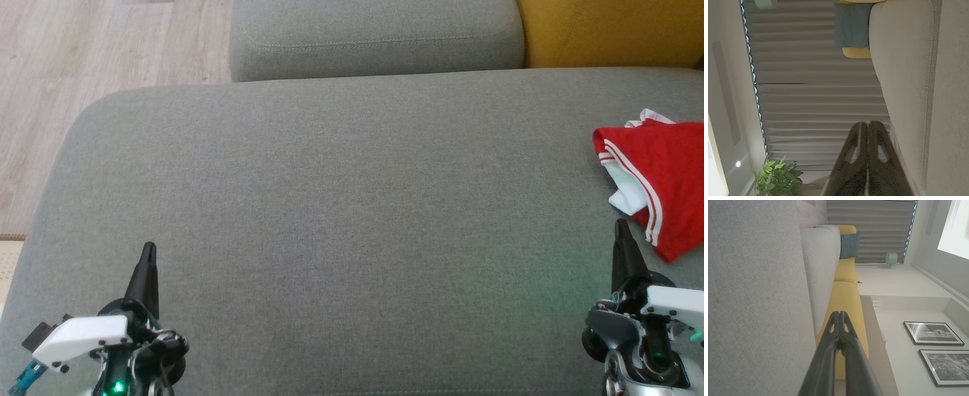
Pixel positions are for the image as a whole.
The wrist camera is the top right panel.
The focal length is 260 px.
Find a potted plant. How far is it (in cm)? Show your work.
Position in the image: (778, 185)
Endpoints: (756, 190), (799, 187)
Apparent size = √((799 − 756)² + (190 − 187)²) = 43 px
True size ≈ 59.0 cm
Distance from the camera = focal length × true size ÷ apparent size = 260 × 59.0 ÷ 43 = 356.7 cm
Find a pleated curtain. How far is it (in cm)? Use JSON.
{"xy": [802, 99], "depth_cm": 407.4}
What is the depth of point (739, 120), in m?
4.182
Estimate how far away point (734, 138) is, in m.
4.000
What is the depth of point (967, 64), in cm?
27.0
